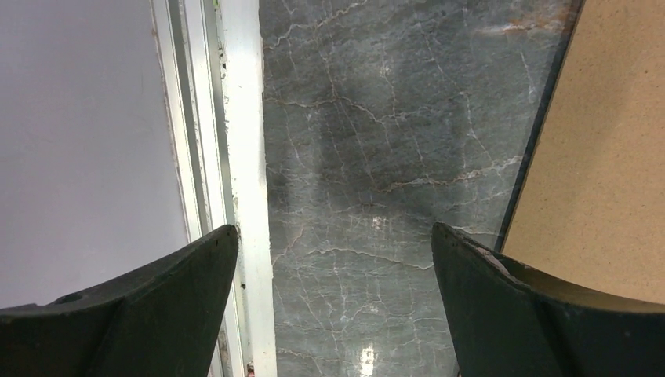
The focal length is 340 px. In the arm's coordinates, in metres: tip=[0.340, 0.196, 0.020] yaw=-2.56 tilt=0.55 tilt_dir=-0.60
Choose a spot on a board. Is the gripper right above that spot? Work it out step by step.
Board: at (604, 157)
Where the gripper would land: (339, 220)
Offset right in the image ≈ 0.101 m
Offset up in the image ≈ 0.037 m
Image right, in the arm's axes = (cos(yaw), sin(yaw)) = (cos(-2.56), sin(-2.56)) = (-0.836, -0.549)
Image up, in the arm's axes = (-sin(yaw), cos(yaw)) = (0.549, -0.836)
Move = offset right · image right + offset up · image up = 0.101 · (-0.836, -0.549) + 0.037 · (0.549, -0.836) = (-0.064, -0.086) m
Target = tip + move = (0.340, 0.196) + (-0.064, -0.086) = (0.276, 0.110) m
Distance to move = √((-0.064)² + (-0.086)²) = 0.107 m
Lined up (within 0.02 m)? 0.107 ≥ 0.02, so no
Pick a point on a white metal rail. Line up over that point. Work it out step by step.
White metal rail: at (243, 141)
Where the gripper would land: (339, 220)
Offset right in the image ≈ -0.052 m
Offset up in the image ≈ 0.033 m
Image right, in the arm's axes = (cos(yaw), sin(yaw)) = (cos(-2.56), sin(-2.56)) = (-0.836, -0.549)
Image up, in the arm's axes = (-sin(yaw), cos(yaw)) = (0.549, -0.836)
Move = offset right · image right + offset up · image up = -0.052 · (-0.836, -0.549) + 0.033 · (0.549, -0.836) = (0.062, 0.001) m
Target = tip + move = (0.340, 0.196) + (0.062, 0.001) = (0.402, 0.197) m
Distance to move = √(0.062² + 0.001²) = 0.062 m
Lined up already (within 0.02 m)? 0.062 ≥ 0.02, so no
